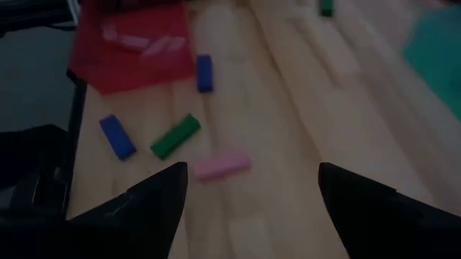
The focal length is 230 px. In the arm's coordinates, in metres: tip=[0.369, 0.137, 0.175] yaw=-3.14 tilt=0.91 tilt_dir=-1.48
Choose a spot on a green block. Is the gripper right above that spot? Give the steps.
Green block: at (174, 135)
Going straight down, the gripper lands at: (259, 230)
Offset right in the image: about -0.111 m
Offset up in the image: about 0.122 m
Image right, in the arm's axes = (cos(yaw), sin(yaw)) = (cos(-3.14), sin(-3.14)) = (-1.000, -0.002)
Image up, in the arm's axes = (-sin(yaw), cos(yaw)) = (0.002, -1.000)
Move = offset right * image right + offset up * image up = -0.111 * (-1.000, -0.002) + 0.122 * (0.002, -1.000) = (0.111, -0.122) m
New position = tip + move = (0.369, 0.137) + (0.111, -0.122) = (0.480, 0.015) m
Distance to move = sqrt(0.111^2 + (-0.122)^2) = 0.165 m
Lined up (within 0.02 m)? 0.165 >= 0.02, so no
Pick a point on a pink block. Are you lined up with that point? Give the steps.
Pink block: at (222, 165)
Going straight down, the gripper lands at: (259, 230)
Offset right in the image: about -0.043 m
Offset up in the image: about 0.077 m
Image right, in the arm's axes = (cos(yaw), sin(yaw)) = (cos(-3.14), sin(-3.14)) = (-1.000, -0.002)
Image up, in the arm's axes = (-sin(yaw), cos(yaw)) = (0.002, -1.000)
Move = offset right * image right + offset up * image up = -0.043 * (-1.000, -0.002) + 0.077 * (0.002, -1.000) = (0.043, -0.077) m
New position = tip + move = (0.369, 0.137) + (0.043, -0.077) = (0.412, 0.060) m
Distance to move = sqrt(0.043^2 + (-0.077)^2) = 0.088 m
Lined up (within 0.02 m)? 0.088 >= 0.02, so no
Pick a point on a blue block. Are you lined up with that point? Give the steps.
Blue block: at (117, 135)
Going straight down, the gripper lands at: (259, 230)
Offset right in the image: about -0.196 m
Offset up in the image: about 0.125 m
Image right, in the arm's axes = (cos(yaw), sin(yaw)) = (cos(-3.14), sin(-3.14)) = (-1.000, -0.002)
Image up, in the arm's axes = (-sin(yaw), cos(yaw)) = (0.002, -1.000)
Move = offset right * image right + offset up * image up = -0.196 * (-1.000, -0.002) + 0.125 * (0.002, -1.000) = (0.196, -0.125) m
New position = tip + move = (0.369, 0.137) + (0.196, -0.125) = (0.565, 0.012) m
Distance to move = sqrt(0.196^2 + (-0.125)^2) = 0.232 m
Lined up (within 0.02 m)? 0.232 >= 0.02, so no
